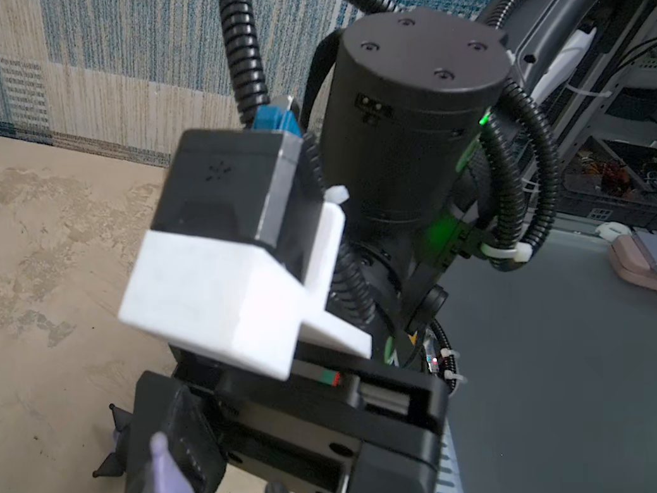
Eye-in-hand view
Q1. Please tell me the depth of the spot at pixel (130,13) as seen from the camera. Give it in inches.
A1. ~21.2 inches

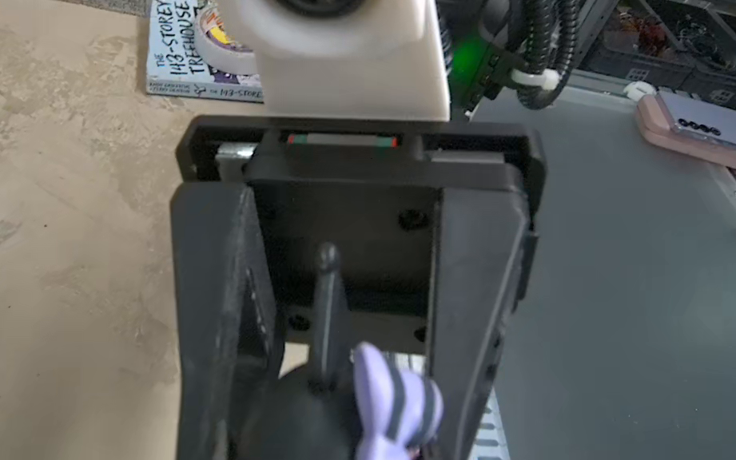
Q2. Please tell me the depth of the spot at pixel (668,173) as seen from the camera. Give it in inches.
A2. ~27.1 inches

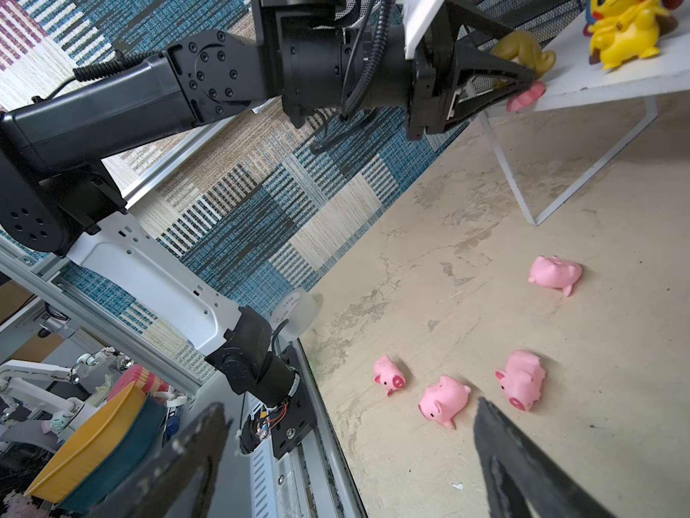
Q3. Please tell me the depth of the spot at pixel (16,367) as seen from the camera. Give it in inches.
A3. ~38.7 inches

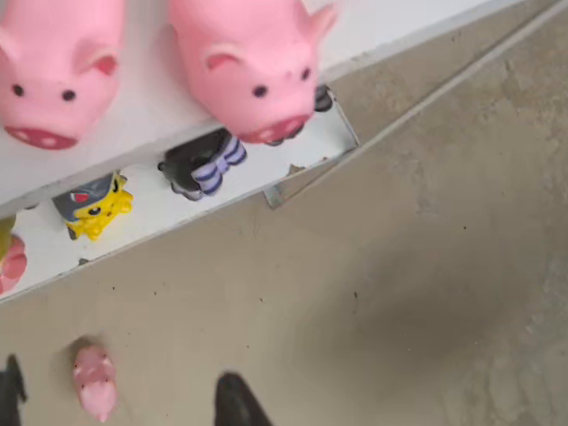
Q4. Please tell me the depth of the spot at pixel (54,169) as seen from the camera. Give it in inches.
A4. ~4.8 inches

